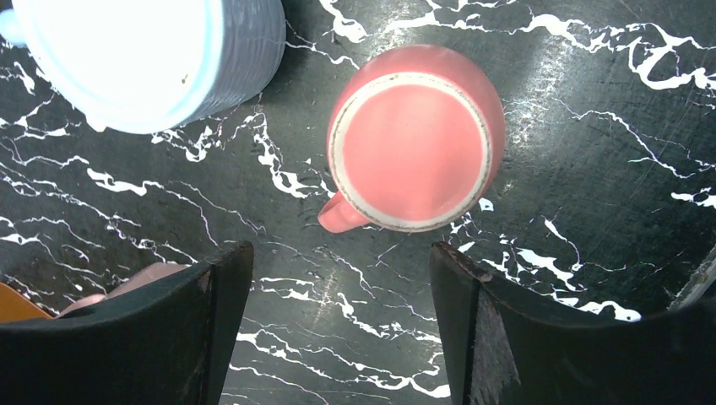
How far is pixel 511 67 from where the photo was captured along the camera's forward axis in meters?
0.203

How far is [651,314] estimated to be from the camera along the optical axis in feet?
0.780

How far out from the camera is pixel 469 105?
0.118 meters

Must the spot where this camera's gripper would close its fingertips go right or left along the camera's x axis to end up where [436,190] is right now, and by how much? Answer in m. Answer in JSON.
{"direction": "right", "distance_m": 0.035}

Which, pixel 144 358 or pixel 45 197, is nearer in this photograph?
pixel 144 358

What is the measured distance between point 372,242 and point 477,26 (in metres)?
0.148

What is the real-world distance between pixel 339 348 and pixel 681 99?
0.275 metres

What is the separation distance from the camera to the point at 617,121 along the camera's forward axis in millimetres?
202

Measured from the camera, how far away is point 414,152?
12.6 cm

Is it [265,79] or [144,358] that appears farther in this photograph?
[265,79]

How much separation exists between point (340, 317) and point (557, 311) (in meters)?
0.227

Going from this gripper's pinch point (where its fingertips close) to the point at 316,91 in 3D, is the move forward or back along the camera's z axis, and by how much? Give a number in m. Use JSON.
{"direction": "forward", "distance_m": 0.080}

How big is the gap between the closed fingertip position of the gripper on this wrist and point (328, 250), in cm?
12.0

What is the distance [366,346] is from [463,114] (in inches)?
8.85

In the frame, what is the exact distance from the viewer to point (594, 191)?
0.217 meters

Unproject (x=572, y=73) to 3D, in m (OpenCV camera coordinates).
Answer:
(0.117, -0.072, 0.198)

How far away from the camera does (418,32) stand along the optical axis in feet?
0.676

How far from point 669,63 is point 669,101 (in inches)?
0.77

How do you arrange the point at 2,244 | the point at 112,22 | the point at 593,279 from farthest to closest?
the point at 2,244
the point at 593,279
the point at 112,22

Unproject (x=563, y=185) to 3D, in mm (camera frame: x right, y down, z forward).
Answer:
(124, -13, 219)

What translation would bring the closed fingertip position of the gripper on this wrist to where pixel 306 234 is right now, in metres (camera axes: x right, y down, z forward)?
(-0.030, 0.003, 0.117)

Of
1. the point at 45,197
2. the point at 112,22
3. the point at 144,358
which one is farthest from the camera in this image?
the point at 45,197

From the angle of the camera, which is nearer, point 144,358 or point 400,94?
point 144,358

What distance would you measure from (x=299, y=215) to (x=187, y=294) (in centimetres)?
16.9

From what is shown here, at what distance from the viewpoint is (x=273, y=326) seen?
304 millimetres

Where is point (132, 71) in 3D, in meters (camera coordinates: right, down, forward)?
(-0.098, -0.059, 0.158)

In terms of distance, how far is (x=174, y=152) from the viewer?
264 millimetres
